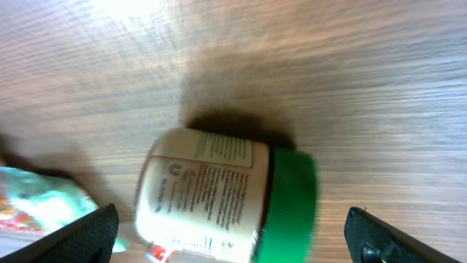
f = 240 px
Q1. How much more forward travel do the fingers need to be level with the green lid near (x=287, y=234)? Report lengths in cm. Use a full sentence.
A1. The axial distance from the jaws to the green lid near (x=287, y=234) is 0.8 centimetres.

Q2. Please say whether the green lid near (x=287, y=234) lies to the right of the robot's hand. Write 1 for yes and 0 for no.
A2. 1

